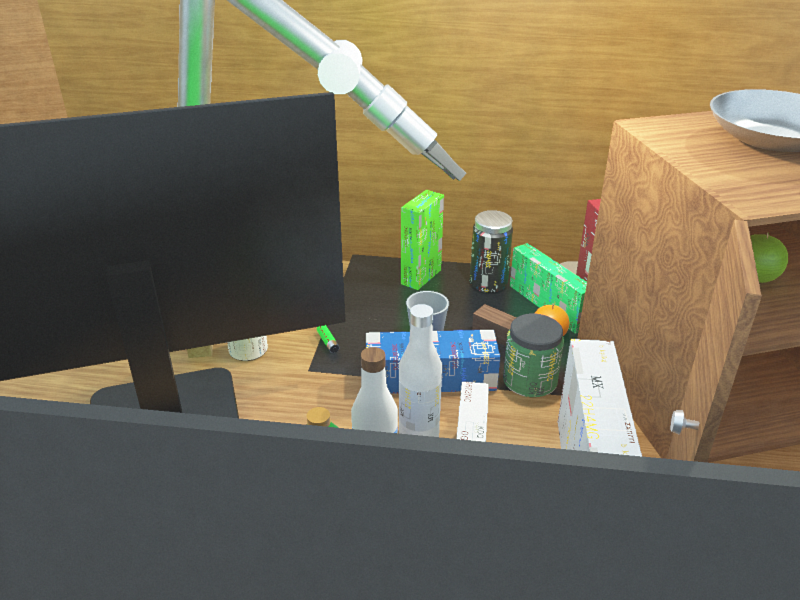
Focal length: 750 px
How far do you reckon the box at (421, 239) is from the battery at (328, 339)? Answer in a sentence.
=> Measured point to point, the box at (421, 239) and the battery at (328, 339) are 26.4 cm apart.
Please determine whether the box at (421, 239) is closer to the camera than the jar at (533, 355).
=> no
depth from camera for the surface at (750, 437)
Answer in a sentence.
=> Relative to the camera, the surface at (750, 437) sits at a depth of 111.7 cm.
